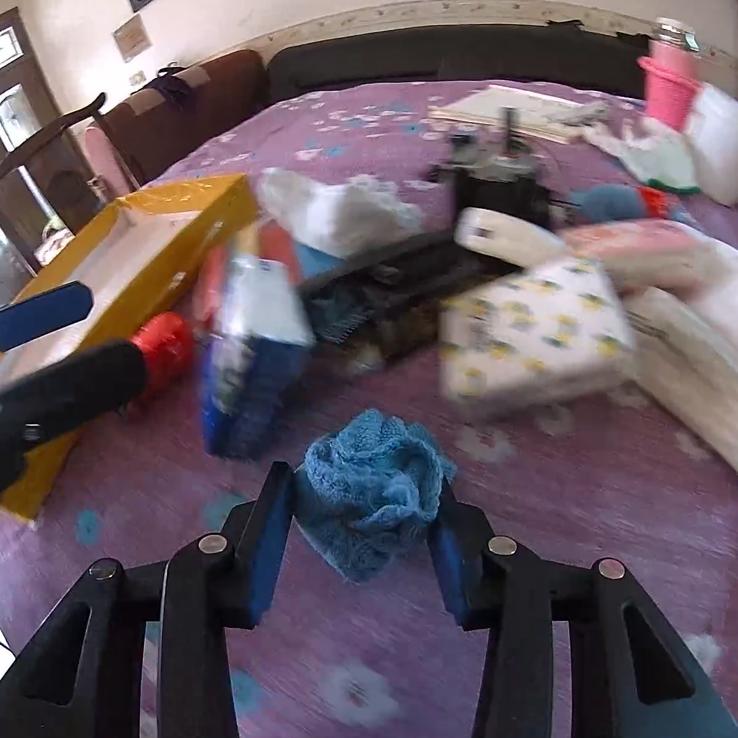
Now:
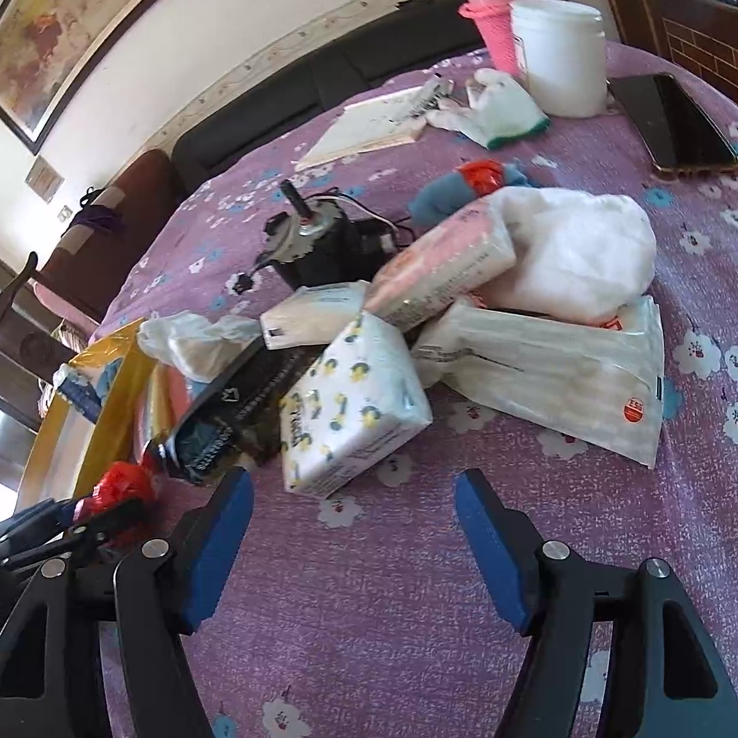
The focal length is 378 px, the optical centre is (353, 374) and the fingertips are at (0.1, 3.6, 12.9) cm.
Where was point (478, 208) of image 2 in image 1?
[674, 226]
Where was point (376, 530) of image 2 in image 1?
[529, 477]
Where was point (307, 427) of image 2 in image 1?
[504, 337]
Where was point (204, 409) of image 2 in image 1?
[354, 277]
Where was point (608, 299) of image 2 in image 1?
out of view
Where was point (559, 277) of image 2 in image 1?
[726, 310]
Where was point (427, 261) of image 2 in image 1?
[643, 244]
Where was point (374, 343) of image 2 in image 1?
[606, 285]
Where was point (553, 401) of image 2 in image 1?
[700, 406]
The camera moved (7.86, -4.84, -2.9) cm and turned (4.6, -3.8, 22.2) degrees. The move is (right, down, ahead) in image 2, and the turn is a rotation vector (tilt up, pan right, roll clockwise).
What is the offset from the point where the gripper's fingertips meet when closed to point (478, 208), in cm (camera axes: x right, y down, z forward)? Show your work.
Match in image 1: (674, 226)
Lens distortion: too large to triangulate
Depth by eye ≈ 15.8 cm
Right of the camera ≈ 5.9 cm
Down from the camera ≈ -7.8 cm
Offset = (right, down, depth) - fingertips = (5.9, -7.8, 15.8) - (0.1, 3.6, 12.9) = (5.8, -11.4, 2.9) cm
Between the fingers? no
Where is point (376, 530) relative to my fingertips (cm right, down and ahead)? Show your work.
Match in image 1: (529, 477)
Lens distortion: too large to triangulate
Depth by eye ≈ 15.4 cm
Right of the camera ≈ 1.0 cm
Down from the camera ≈ 6.8 cm
Offset = (right, down, depth) - fingertips = (1.0, 6.8, 15.4) - (0.1, 3.6, 12.9) = (0.9, 3.2, 2.5) cm
Between the fingers? no
